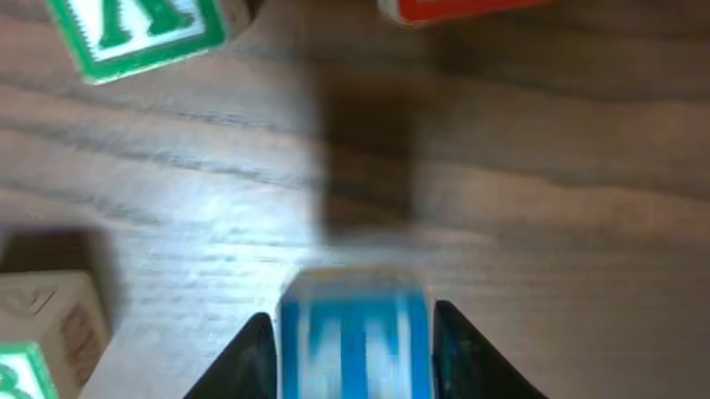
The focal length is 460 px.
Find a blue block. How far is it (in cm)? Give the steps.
Pixel: (352, 327)
Endpoints: (281, 359), (430, 357)
Size in the image = sqrt((430 - 281)^2 + (359 - 357)^2) = 149 px
Actual size ≈ 2.8 cm
Distance from the camera = focal length * actual size / size in the image = 460 * 2.8 / 149 = 8.6 cm
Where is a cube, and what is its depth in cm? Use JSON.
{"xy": [7, 358], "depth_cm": 11.3}
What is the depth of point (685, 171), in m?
0.134
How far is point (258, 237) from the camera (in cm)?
13.7
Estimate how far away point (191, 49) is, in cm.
8.7
